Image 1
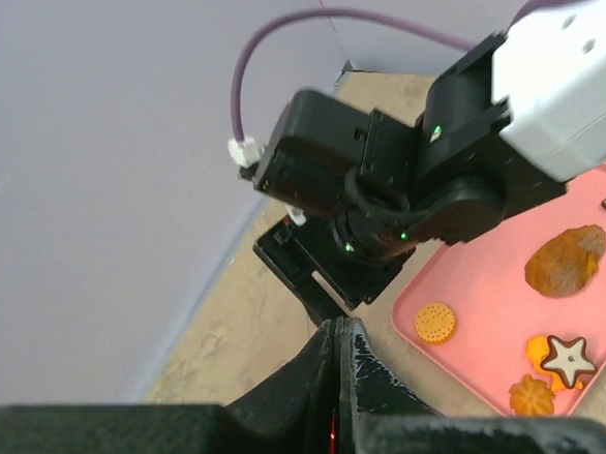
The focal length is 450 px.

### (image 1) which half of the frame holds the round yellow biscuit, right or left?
right

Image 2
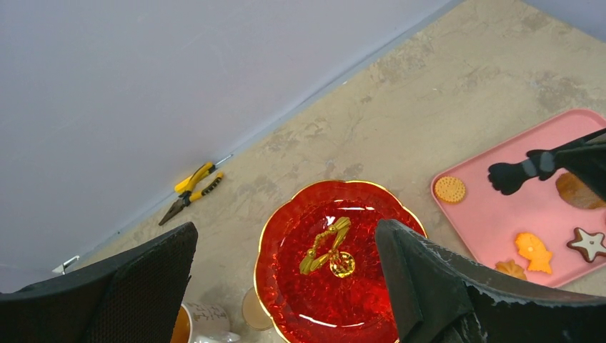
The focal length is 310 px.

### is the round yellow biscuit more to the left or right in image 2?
right

